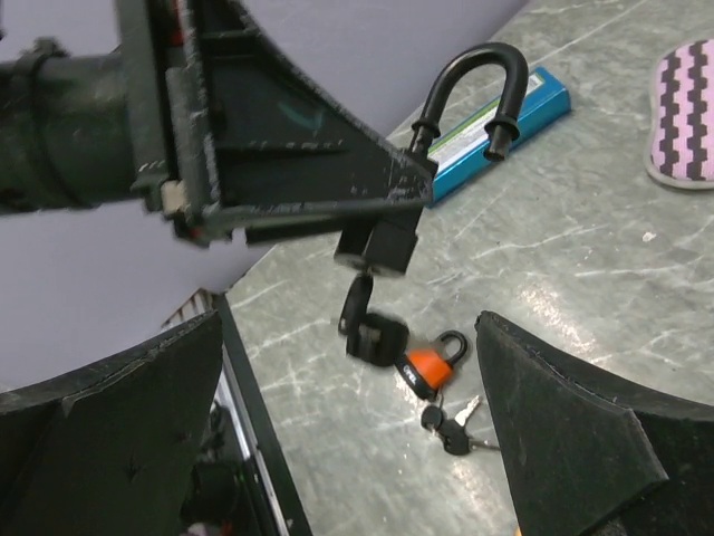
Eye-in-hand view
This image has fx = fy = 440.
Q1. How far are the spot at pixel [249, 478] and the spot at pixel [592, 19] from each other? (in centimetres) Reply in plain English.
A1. ~66.3 cm

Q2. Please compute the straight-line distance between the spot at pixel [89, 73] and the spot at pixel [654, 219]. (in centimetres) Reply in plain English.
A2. Close to 42.7 cm.

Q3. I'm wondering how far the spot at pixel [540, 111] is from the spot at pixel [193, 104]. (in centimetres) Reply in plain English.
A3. They're about 41.6 cm apart.

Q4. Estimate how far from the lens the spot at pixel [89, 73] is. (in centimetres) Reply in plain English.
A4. Looks like 15.3 cm.

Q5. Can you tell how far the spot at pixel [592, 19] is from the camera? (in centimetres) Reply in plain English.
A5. It's roughly 50.1 cm from the lens.

